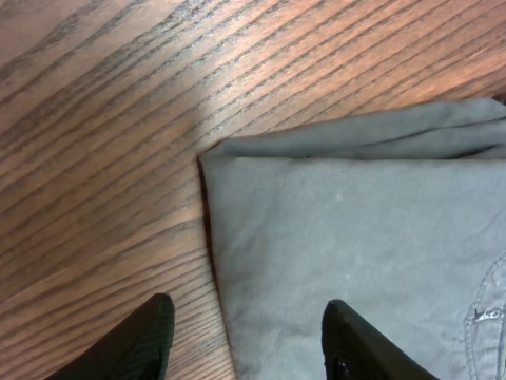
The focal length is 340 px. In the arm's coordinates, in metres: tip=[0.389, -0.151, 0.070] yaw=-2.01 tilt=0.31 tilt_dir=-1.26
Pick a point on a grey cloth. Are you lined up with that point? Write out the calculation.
Grey cloth: pixel (405, 211)
Going straight down, the gripper lands at: (214, 223)
Error right in the picture ~ 0.094 m
Error up in the picture ~ 0.005 m
Picture right, in the arm's axes = (cos(yaw), sin(yaw)) = (cos(-2.01), sin(-2.01)) = (-0.425, -0.905)
Picture up, in the arm's axes = (-sin(yaw), cos(yaw)) = (0.905, -0.425)
Move = error right * picture right + error up * picture up = 0.094 * (-0.425, -0.905) + 0.005 * (0.905, -0.425) = (-0.035, -0.087) m
Goal = tip + move = (0.389, -0.151) + (-0.035, -0.087) = (0.354, -0.238) m
Length of the move = sqrt((-0.035)**2 + (-0.087)**2) = 0.094 m
Lined up (within 0.02 m)? 0.094 >= 0.02, so no
